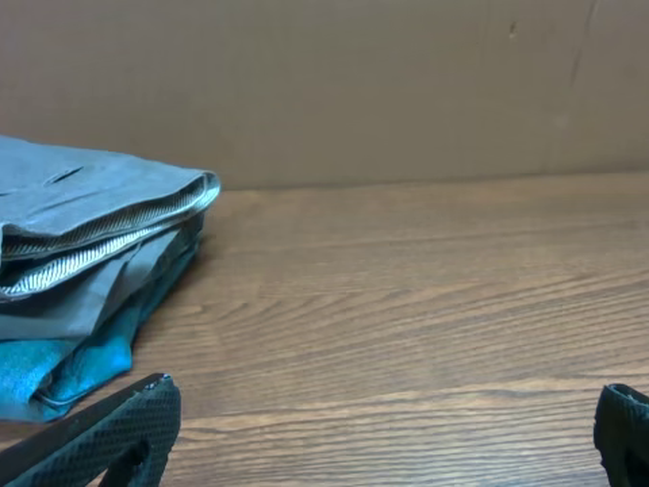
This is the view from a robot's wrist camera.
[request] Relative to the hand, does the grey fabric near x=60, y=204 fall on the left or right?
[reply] left
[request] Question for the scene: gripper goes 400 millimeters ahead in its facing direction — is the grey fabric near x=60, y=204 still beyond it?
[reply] no
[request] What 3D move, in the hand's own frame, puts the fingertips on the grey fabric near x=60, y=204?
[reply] left by 225 millimeters, down by 34 millimeters and forward by 207 millimeters
